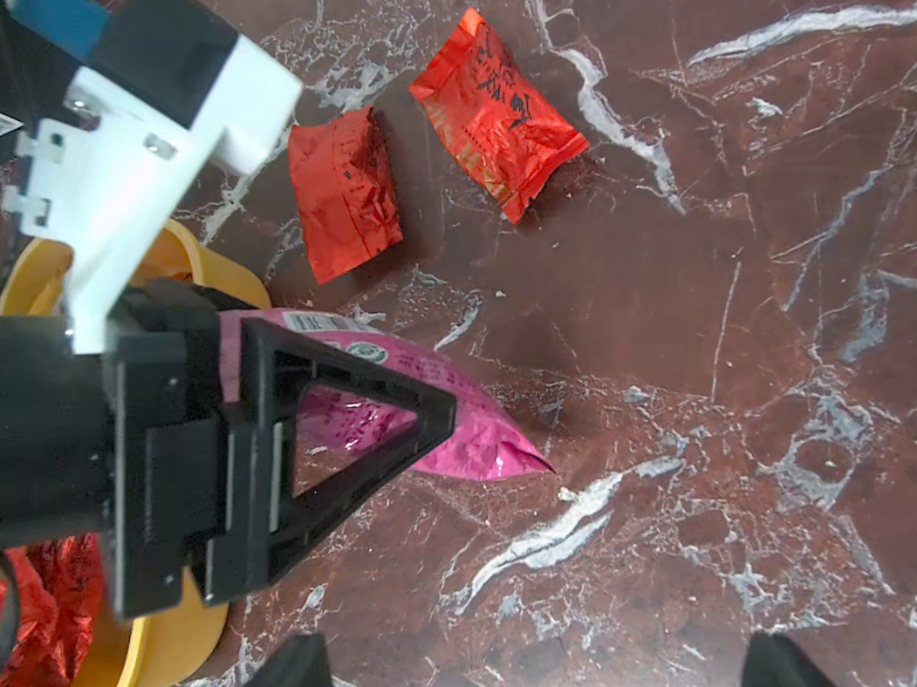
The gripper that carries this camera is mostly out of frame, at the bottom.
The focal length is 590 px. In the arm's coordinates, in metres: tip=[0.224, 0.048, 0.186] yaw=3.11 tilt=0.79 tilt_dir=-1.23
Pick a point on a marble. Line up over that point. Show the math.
Marble: at (706, 583)
Going straight down, the gripper lands at: (672, 558)
Error right in the picture ≈ 0.014 m
Error up in the picture ≈ -0.009 m
Picture right, in the arm's axes = (cos(yaw), sin(yaw)) = (cos(3.11), sin(3.11)) = (-1.000, 0.032)
Picture up, in the arm's axes = (-sin(yaw), cos(yaw)) = (-0.032, -1.000)
Move = error right × picture right + error up × picture up = 0.014 × (-1.000, 0.032) + (-0.009) × (-0.032, -1.000) = (-0.014, 0.009) m
New position = tip + move = (0.224, 0.048) + (-0.014, 0.009) = (0.210, 0.057) m
Distance to move = √((-0.014)² + 0.009²) = 0.017 m
Lined up before the move (within 0.02 m)? 0.017 < 0.02, so yes
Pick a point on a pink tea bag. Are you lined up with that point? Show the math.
Pink tea bag: at (488, 439)
Going straight down, the gripper lands at: (672, 558)
Error right in the picture ≈ -0.062 m
Error up in the picture ≈ 0.045 m
Picture right, in the arm's axes = (cos(yaw), sin(yaw)) = (cos(3.11), sin(3.11)) = (-1.000, 0.032)
Picture up, in the arm's axes = (-sin(yaw), cos(yaw)) = (-0.032, -1.000)
Move = error right × picture right + error up × picture up = -0.062 × (-1.000, 0.032) + 0.045 × (-0.032, -1.000) = (0.061, -0.047) m
New position = tip + move = (0.224, 0.048) + (0.061, -0.047) = (0.285, 0.001) m
Distance to move = √(0.061² + (-0.047)²) = 0.077 m
Lined up (within 0.02 m)? 0.077 ≥ 0.02, so no
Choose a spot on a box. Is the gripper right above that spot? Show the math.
Box: at (134, 675)
Going straight down, the gripper lands at: (672, 558)
Error right in the picture ≈ -0.235 m
Error up in the picture ≈ -0.050 m
Picture right, in the arm's axes = (cos(yaw), sin(yaw)) = (cos(3.11), sin(3.11)) = (-1.000, 0.032)
Picture up, in the arm's axes = (-sin(yaw), cos(yaw)) = (-0.032, -1.000)
Move = error right × picture right + error up × picture up = -0.235 × (-1.000, 0.032) + (-0.050) × (-0.032, -1.000) = (0.237, 0.042) m
New position = tip + move = (0.224, 0.048) + (0.237, 0.042) = (0.461, 0.090) m
Distance to move = √(0.237² + 0.042²) = 0.241 m
Lined up (within 0.02 m)? 0.241 ≥ 0.02, so no
